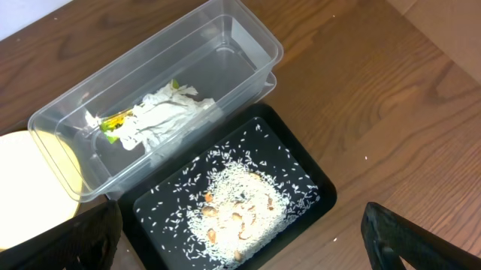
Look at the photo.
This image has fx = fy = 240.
Operator: How much lateral travel brings the tool tip in line with the black tray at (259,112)?
[A] left by 0.033 m
[B] right by 0.033 m
Robot: [B]
Operator: How far does the TCP still need to travel forward to reach the level of the black tray?
[A] 0.313 m
[B] 0.054 m
[C] 0.174 m
[D] 0.097 m
Robot: [A]
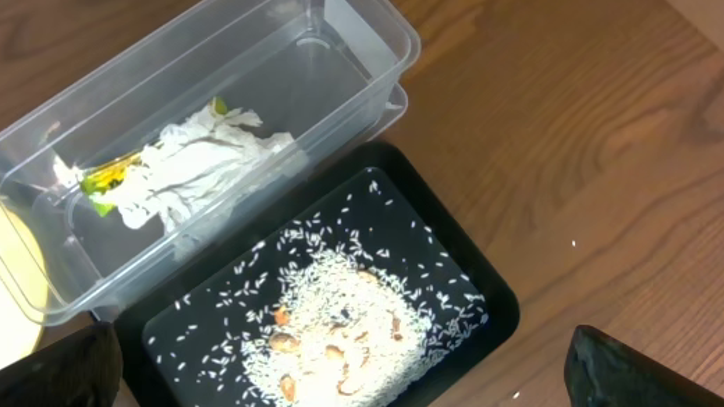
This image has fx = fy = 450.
Operator: How much lateral travel brings the tool tip in line with the black tray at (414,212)?
[A] right by 0.066 m
[B] left by 0.066 m
Robot: [A]
Operator: How far does the TCP still need to travel forward to reach the level of the black tray?
[A] 0.289 m
[B] 0.553 m
Robot: [A]
